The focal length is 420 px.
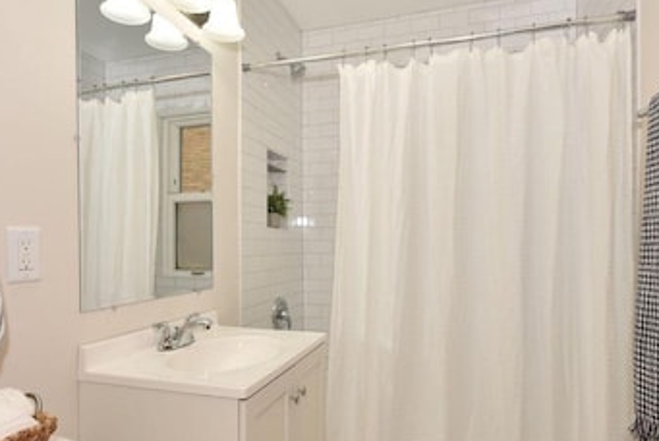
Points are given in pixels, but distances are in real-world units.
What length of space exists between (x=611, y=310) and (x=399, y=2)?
180 cm

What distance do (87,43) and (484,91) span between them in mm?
1359

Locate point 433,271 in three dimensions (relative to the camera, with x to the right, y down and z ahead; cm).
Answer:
(41, 21, 168)

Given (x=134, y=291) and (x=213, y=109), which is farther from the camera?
(x=213, y=109)

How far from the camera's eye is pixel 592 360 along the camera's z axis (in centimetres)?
148

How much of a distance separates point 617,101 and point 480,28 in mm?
1021

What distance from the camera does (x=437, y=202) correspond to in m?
1.68

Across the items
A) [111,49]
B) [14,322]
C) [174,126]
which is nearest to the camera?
[14,322]

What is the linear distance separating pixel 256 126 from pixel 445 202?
3.15ft

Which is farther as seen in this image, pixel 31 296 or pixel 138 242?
pixel 138 242

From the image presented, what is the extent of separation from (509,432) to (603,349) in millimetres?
452

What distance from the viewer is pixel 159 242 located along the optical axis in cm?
145

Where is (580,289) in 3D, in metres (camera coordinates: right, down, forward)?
(0.91, 0.26, 1.54)

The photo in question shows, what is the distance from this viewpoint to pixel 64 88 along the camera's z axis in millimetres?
1120

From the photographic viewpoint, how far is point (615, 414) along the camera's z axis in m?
1.45

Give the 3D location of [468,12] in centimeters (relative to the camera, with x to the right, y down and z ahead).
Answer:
(75, -110, 234)

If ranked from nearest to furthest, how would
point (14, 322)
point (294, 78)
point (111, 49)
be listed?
point (14, 322) < point (111, 49) < point (294, 78)

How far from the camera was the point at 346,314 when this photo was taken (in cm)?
176

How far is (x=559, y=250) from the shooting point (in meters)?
1.56

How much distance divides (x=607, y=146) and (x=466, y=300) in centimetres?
74

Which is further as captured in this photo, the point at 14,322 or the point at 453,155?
the point at 453,155

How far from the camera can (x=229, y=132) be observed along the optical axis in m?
1.84

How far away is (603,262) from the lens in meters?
1.49
